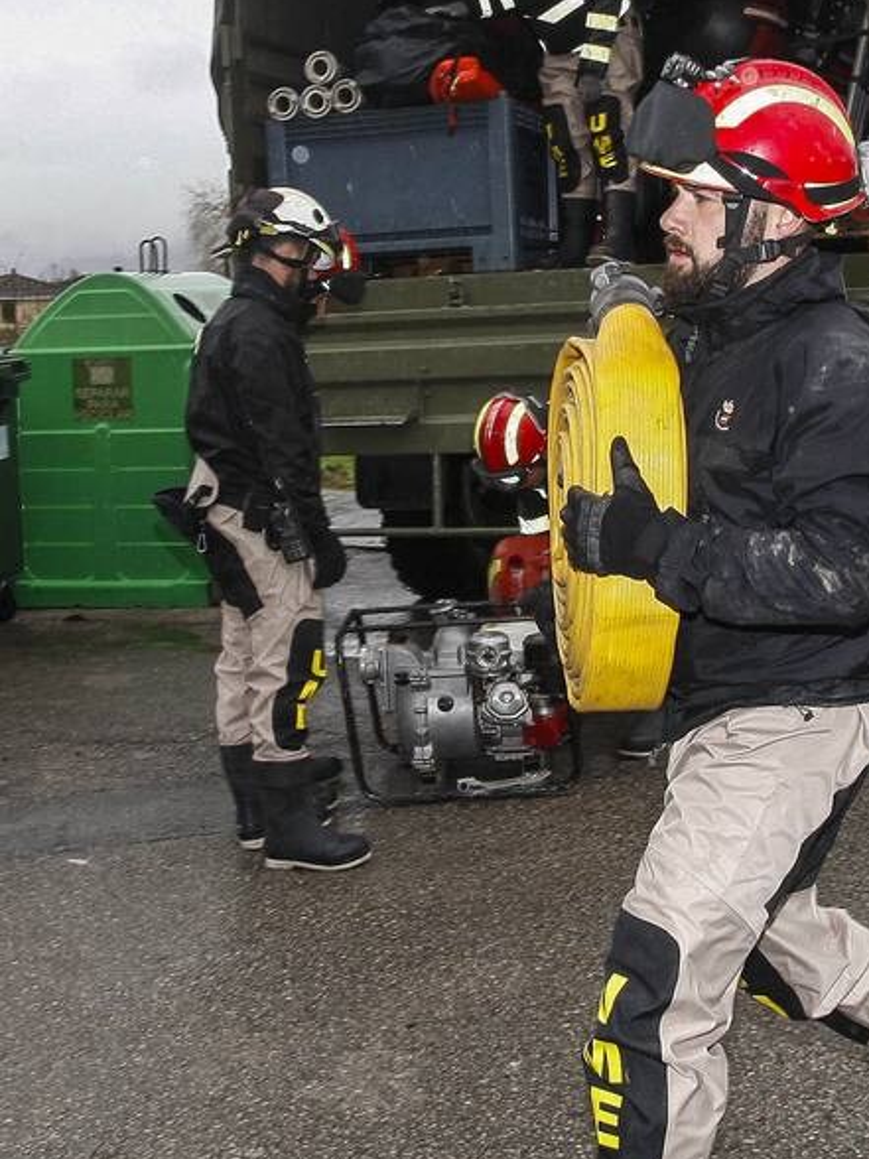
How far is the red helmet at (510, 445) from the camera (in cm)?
503.5
